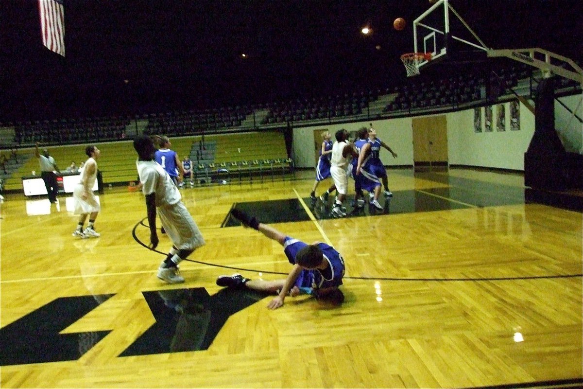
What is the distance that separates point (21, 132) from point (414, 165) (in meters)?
18.0

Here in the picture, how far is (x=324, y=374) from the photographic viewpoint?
2543mm

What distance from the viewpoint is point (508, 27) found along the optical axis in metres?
12.4

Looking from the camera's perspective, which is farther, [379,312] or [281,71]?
[281,71]

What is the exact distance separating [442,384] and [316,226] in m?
4.77

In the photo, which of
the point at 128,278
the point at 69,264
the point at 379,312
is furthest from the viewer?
the point at 69,264

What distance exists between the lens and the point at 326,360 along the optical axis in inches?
107

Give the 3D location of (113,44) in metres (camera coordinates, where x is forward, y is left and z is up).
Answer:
(17.77, 6.67, 5.63)

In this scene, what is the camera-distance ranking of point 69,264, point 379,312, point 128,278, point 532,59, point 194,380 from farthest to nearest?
point 532,59 → point 69,264 → point 128,278 → point 379,312 → point 194,380

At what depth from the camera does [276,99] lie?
78.8ft

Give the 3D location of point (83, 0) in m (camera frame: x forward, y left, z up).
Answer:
(12.91, 5.68, 5.30)

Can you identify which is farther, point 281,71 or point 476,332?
point 281,71

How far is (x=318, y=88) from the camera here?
2364cm

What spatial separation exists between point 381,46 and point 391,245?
16.5 m

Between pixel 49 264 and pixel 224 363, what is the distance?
3.88 m

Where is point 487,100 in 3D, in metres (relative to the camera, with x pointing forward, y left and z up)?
(15.61, -6.46, 3.10)

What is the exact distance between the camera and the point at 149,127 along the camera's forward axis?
888 inches

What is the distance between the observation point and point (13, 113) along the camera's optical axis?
22984 mm

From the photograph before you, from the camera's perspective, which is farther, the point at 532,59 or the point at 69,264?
the point at 532,59

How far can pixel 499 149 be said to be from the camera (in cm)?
1507

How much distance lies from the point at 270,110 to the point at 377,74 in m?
5.40

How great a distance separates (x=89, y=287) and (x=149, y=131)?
18612 mm

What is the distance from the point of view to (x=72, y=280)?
4.85 metres
